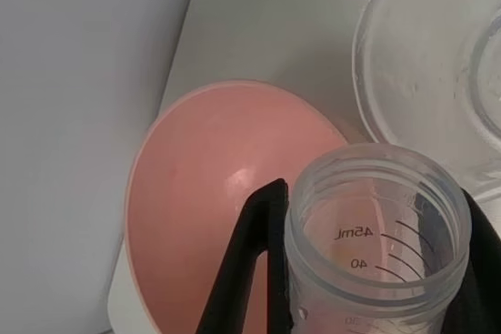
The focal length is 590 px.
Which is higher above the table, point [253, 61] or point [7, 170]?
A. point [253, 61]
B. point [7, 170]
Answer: B
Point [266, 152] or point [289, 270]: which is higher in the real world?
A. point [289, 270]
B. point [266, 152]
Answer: A
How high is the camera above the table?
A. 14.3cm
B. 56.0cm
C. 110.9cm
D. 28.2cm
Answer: D
